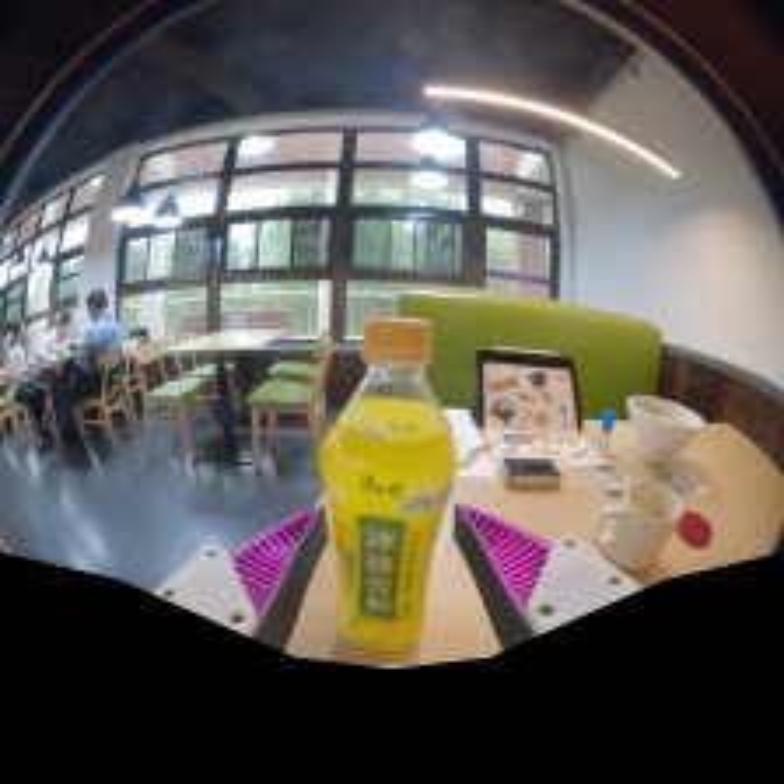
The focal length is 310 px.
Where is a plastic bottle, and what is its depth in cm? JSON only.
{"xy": [386, 460], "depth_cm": 12.2}
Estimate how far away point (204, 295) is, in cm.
276.8
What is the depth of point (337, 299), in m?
3.05
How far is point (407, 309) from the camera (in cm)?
122.6
